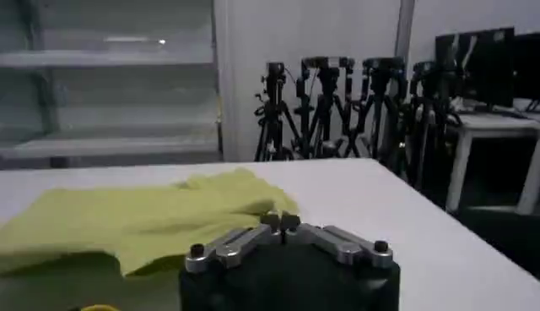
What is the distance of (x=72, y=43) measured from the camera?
4.613 ft

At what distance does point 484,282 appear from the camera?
1.122 ft

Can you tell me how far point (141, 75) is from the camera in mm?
1461

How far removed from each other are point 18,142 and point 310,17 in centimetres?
161.9

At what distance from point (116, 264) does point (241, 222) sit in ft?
0.598

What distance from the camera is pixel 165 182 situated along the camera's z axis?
64.9cm

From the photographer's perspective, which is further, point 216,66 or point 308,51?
point 308,51

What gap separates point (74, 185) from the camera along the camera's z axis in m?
0.633

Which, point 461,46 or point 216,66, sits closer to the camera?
point 216,66

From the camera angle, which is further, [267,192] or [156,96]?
[156,96]

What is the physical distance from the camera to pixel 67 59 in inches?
42.04

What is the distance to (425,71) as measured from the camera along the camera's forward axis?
4.558ft

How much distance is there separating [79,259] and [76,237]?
1.81 inches

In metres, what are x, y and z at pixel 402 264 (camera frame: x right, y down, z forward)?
(0.174, 0.139, 0.376)

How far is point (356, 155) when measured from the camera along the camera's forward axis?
1462 millimetres

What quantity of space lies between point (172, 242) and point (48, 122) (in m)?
1.513

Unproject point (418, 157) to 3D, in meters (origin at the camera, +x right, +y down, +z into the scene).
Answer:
(0.732, -0.016, 1.401)

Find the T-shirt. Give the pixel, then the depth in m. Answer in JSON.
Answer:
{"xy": [144, 215], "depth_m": 0.492}
